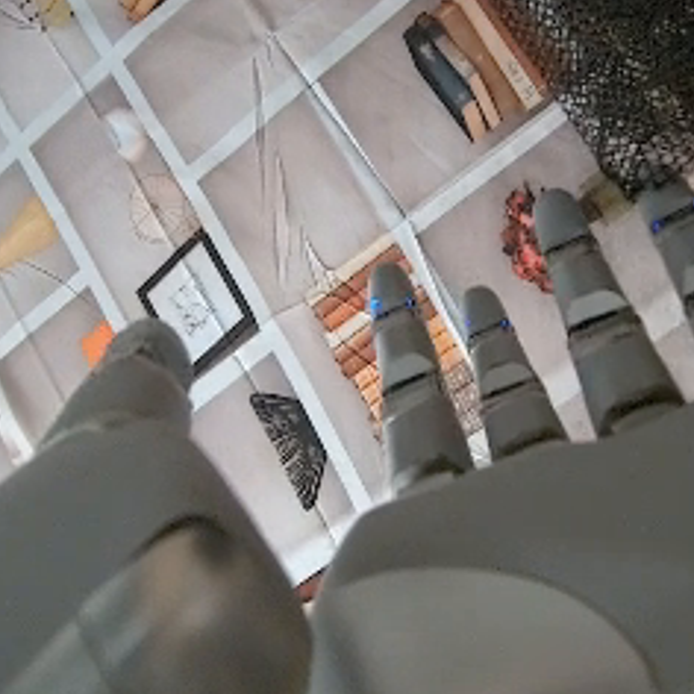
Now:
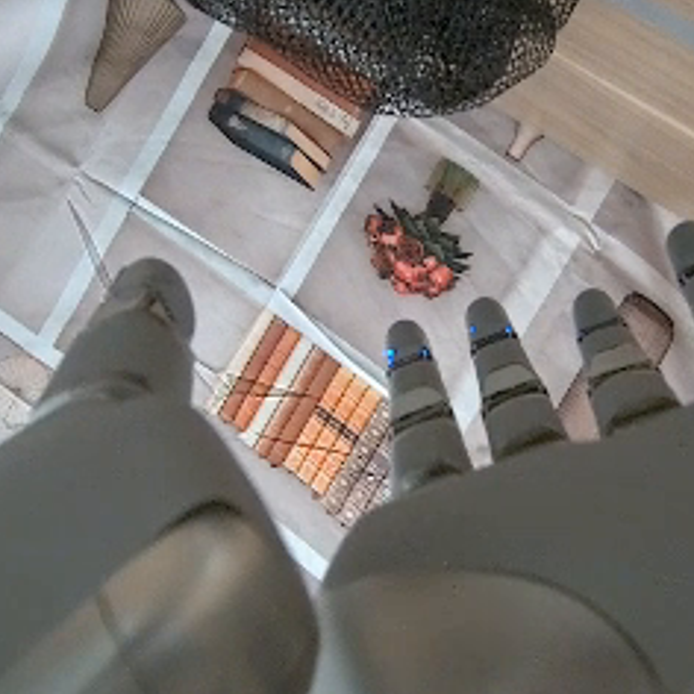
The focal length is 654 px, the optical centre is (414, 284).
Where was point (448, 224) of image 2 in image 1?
[587, 231]
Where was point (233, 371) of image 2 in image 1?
[340, 275]
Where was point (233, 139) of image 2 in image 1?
[419, 65]
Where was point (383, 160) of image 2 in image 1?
[550, 144]
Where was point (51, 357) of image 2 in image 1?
[193, 191]
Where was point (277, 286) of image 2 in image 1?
[407, 217]
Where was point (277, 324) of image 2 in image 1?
[394, 252]
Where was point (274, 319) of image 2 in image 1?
[393, 246]
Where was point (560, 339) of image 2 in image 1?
hidden
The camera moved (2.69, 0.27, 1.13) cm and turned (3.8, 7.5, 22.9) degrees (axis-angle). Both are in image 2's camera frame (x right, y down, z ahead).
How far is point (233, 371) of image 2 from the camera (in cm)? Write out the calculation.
Match in image 1: (340, 275)
Lens distortion: small
With the camera's turn undone = (340, 275) rotated by (-3.8, -7.5, -22.9) degrees = (265, 365)
Parallax in x = 265 - 233 = 32 px
Pixels from centre = 265 - 414 = -149 px
Depth = (focal length * move right - pixels from centre * move ahead) / parallax = (654 * 2.69 - (-149) * 1.13) / 32 = (1759.26 - (-168.37)) / 32 = 1927.63 / 32 = 60.2 cm
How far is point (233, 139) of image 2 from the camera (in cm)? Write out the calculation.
Match in image 1: (419, 65)
Lens distortion: small, but non-square pixels can throw off triangulation
Depth by eye ~ 59.9 cm
